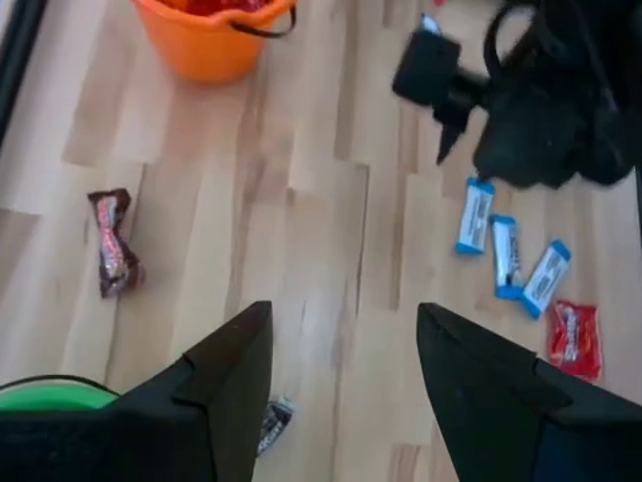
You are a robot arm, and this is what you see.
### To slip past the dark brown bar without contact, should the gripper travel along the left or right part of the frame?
Right

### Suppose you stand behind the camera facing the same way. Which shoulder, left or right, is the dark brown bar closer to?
Left

